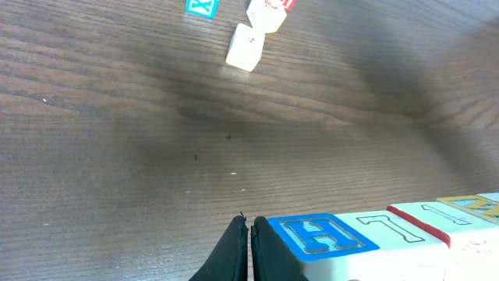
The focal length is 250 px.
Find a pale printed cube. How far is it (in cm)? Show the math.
Location: (248, 37)
Edge pixels: (239, 67), (253, 29)
Span in pixels = sqrt((253 - 239)^2 + (67 - 29)^2) = 40 px
Actual span ≈ 3.9 cm
Distance = focal length * actual span / span in pixels = 250 * 3.9 / 40 = 24.4 cm
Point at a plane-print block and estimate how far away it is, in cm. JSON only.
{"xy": [466, 232], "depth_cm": 9.9}
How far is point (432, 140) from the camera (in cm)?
35.4
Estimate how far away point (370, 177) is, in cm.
29.4
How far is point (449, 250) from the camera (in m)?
0.097
